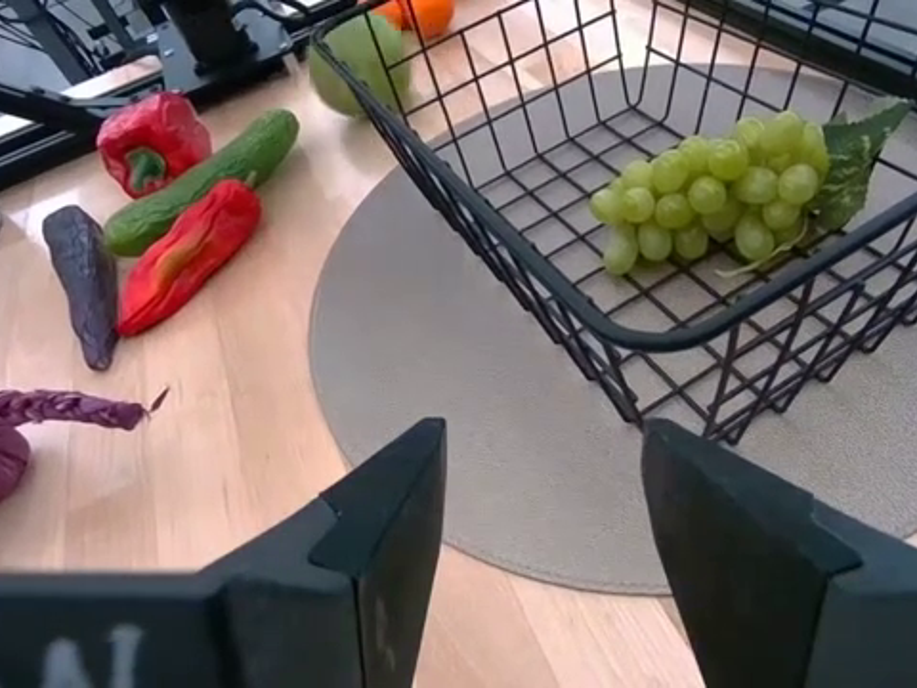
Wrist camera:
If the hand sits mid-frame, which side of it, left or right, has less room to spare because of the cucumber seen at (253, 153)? Left
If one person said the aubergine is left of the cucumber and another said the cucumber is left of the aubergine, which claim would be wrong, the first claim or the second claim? The second claim
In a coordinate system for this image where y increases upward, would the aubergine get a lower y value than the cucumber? Yes
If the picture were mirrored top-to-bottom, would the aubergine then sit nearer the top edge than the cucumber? Yes
